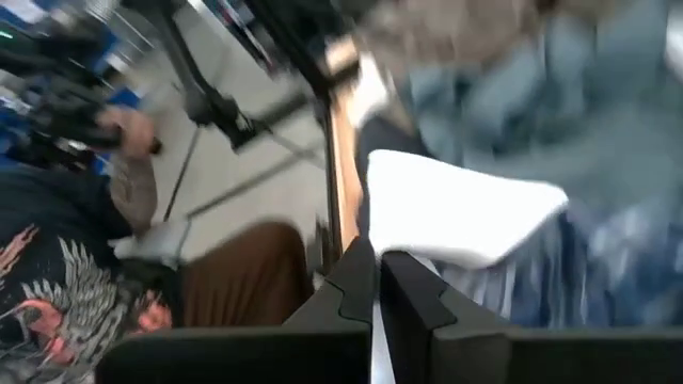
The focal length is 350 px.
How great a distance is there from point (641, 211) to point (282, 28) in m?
0.632

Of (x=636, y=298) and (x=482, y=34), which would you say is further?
(x=482, y=34)

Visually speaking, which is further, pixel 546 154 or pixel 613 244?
pixel 546 154

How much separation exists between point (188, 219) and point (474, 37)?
7.528ft

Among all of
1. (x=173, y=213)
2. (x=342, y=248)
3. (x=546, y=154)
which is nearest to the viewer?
(x=546, y=154)

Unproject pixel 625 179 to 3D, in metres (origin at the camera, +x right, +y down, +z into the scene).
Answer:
(0.198, -0.010, 0.238)

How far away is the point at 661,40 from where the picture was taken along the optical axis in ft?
0.933

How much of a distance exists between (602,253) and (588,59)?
7.43 inches

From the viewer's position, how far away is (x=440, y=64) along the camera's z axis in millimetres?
441

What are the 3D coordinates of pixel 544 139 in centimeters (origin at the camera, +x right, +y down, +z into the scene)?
(18.9, -5.1, 32.1)

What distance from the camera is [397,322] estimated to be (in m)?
0.079

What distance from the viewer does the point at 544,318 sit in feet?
0.696

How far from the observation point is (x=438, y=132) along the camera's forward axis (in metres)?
0.385

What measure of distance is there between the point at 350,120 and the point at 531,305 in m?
0.505

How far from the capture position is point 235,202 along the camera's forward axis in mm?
2119

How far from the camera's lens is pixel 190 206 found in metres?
2.417

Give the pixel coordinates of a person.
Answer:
(74, 288)

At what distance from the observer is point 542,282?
22.1 centimetres
